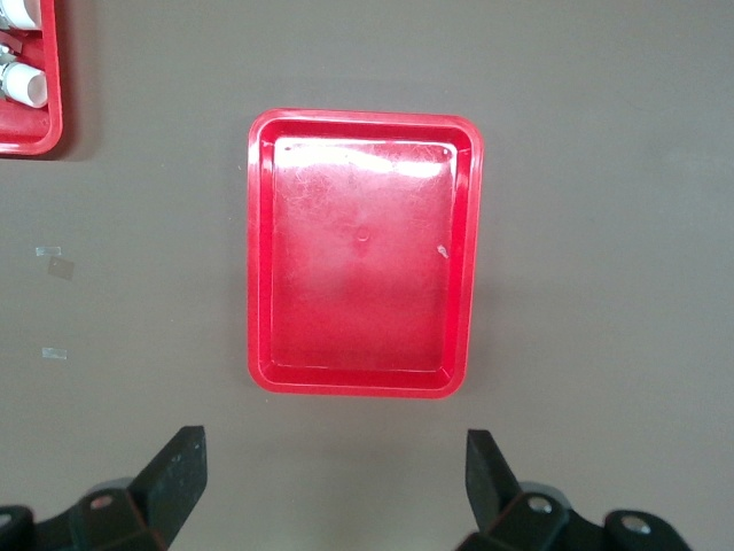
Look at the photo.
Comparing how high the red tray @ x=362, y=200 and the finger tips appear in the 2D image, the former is higher.
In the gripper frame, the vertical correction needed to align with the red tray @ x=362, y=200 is 11 centimetres up.
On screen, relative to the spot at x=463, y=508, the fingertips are higher.
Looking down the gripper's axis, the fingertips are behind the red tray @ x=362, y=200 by 38 centimetres.
